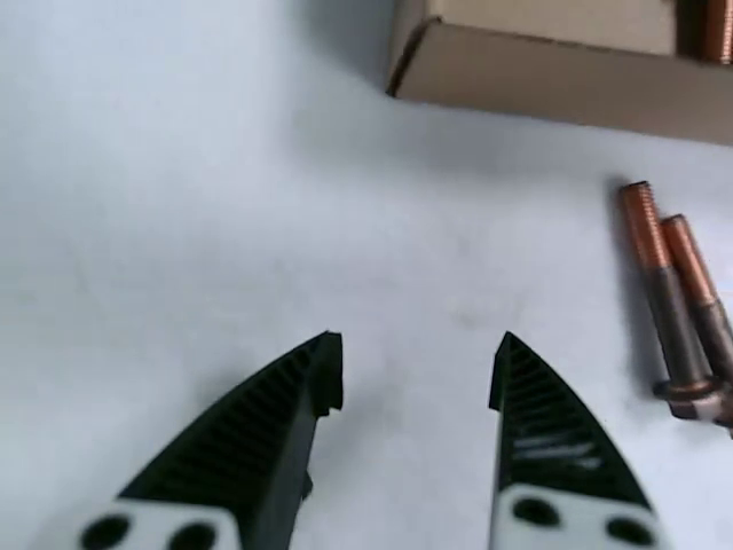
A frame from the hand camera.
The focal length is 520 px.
1. Relative to the camera, is point (553, 400) nearer than point (546, 219)? Yes or no?
Yes
2. How much distance separates the camera from point (241, 371), in centimetres?
15.4
3. Find the distance between point (553, 400) and point (668, 159). (Unit: centimetres)
10.3
4. How much distance separates the camera from point (117, 280), in centimetres?
14.8
